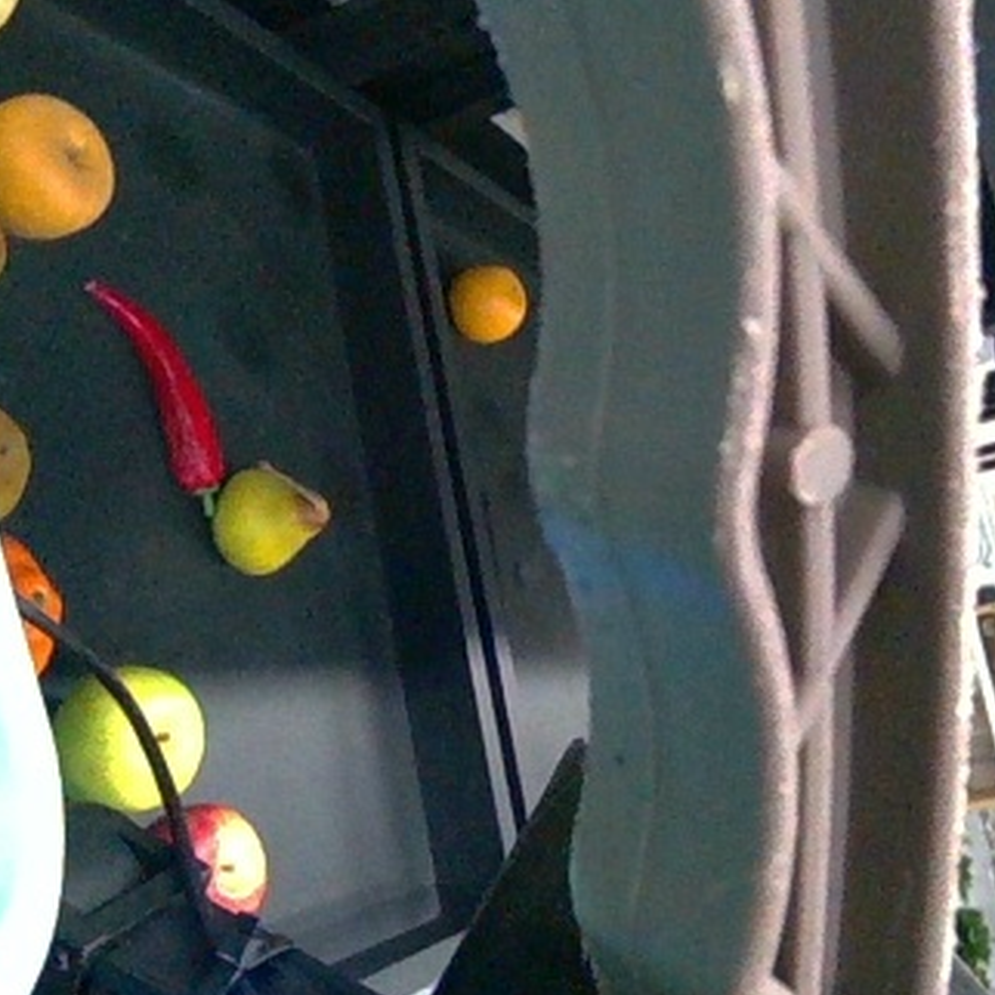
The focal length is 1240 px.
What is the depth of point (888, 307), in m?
0.07
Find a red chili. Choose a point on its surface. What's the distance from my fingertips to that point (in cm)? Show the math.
Where the fingertips would meet: pixel (657, 784), depth ~ 10.2 cm
Red chili: pixel (159, 384), depth ~ 77.7 cm
Ahead = object depth - fingertip depth = 77.7 - 10.2 = 67.5 cm
Right of the fingertips ~ -25.6 cm
Down from the fingertips ~ -11.0 cm
Total distance = sqrt(ahead**2 + right**2 + down**2) = sqrt(67.5**2 + (-25.6)**2 + (-11.0)**2) = 73.0 cm
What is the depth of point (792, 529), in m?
0.07
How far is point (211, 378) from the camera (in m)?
0.84
